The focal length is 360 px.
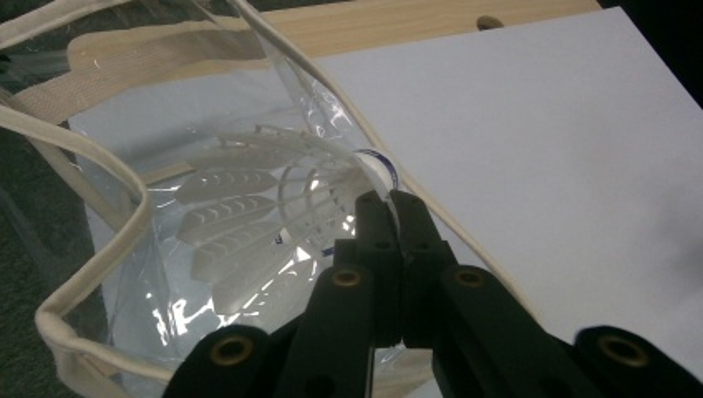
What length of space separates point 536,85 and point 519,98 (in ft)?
0.133

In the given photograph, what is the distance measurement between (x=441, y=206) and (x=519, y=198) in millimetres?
103

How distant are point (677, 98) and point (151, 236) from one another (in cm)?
72.7

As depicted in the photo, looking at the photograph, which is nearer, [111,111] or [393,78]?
[111,111]

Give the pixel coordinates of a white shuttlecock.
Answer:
(266, 216)

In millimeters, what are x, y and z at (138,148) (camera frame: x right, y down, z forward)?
(-200, -47, 337)

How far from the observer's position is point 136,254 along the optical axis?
30.5cm

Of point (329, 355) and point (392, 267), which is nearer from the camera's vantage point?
point (329, 355)

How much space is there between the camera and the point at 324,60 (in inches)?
16.65

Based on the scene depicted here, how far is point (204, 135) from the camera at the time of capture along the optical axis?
0.356 metres

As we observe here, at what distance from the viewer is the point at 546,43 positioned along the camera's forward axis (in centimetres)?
52.1

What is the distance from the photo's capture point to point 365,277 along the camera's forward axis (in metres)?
0.073

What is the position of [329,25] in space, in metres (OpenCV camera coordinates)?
(-0.028, -0.228, 0.472)

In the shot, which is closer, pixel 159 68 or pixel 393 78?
pixel 159 68

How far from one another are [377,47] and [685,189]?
44.7 cm

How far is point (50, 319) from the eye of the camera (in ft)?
0.426

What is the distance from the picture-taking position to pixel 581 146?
461mm

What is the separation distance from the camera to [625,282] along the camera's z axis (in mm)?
400
